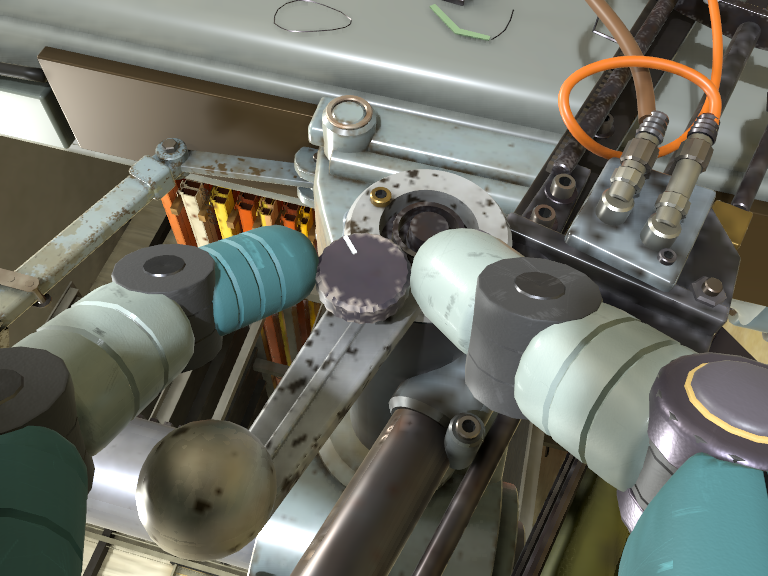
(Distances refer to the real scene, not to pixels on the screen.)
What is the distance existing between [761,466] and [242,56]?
1.702 ft

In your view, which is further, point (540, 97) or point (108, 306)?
point (540, 97)

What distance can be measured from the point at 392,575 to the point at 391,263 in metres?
0.232

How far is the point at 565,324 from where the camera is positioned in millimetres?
153

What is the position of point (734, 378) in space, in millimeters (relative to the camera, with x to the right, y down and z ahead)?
(68, 18, 129)

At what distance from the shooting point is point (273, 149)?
1.945 feet

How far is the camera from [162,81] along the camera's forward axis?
1.843ft

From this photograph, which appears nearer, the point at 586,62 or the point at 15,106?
the point at 586,62

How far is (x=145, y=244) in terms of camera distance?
9914 mm

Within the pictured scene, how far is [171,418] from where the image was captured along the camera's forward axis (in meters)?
4.468

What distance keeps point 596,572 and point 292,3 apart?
0.487 meters

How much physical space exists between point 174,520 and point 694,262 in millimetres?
266

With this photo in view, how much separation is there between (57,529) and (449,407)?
18.0cm

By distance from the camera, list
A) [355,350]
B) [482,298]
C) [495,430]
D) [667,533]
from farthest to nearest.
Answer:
1. [495,430]
2. [355,350]
3. [482,298]
4. [667,533]

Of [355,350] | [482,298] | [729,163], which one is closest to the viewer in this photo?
[482,298]

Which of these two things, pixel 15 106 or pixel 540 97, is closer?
pixel 540 97

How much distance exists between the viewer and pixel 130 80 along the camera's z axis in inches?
22.29

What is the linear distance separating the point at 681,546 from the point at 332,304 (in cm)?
11.4

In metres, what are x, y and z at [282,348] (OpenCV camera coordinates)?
(-1.041, 0.620, 6.781)

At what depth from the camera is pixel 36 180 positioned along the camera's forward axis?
7.745m

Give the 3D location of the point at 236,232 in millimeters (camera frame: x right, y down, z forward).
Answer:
(-1157, -435, 5188)

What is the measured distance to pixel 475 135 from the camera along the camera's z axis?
0.521 meters

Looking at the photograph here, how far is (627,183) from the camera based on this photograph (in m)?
0.302
